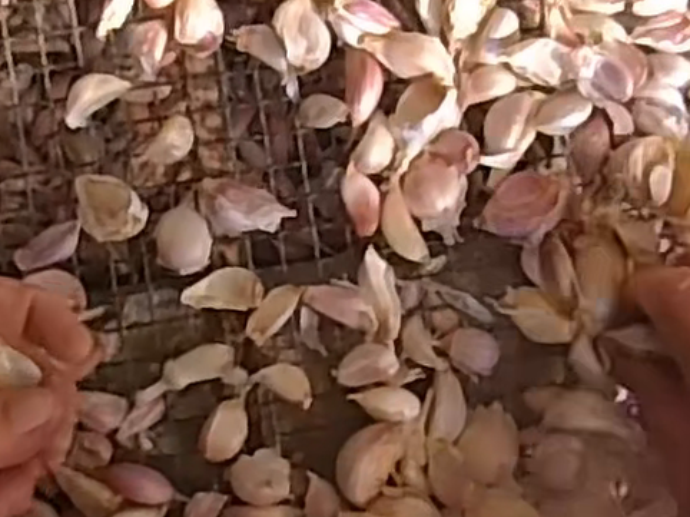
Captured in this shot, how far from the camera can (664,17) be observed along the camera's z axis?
1.238ft

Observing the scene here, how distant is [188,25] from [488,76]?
0.12 meters

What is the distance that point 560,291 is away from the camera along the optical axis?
36.1cm

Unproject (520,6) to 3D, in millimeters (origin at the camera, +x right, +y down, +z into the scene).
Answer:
(73, -104, 386)

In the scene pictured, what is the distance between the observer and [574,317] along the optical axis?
0.36 m

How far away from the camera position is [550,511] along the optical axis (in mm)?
370

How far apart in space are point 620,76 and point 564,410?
13.1 centimetres

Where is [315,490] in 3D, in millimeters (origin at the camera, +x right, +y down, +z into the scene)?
(-11, 90, 376)

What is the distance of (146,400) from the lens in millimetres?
376

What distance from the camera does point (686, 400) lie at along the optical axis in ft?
1.04

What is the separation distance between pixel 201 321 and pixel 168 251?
0.03 m

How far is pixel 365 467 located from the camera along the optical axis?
36.3 cm

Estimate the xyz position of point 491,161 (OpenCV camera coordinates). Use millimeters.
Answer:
(58, -39, 373)

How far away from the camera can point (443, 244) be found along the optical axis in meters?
0.38

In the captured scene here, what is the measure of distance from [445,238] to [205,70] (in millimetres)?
116

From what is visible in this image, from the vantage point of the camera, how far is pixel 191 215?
373 mm
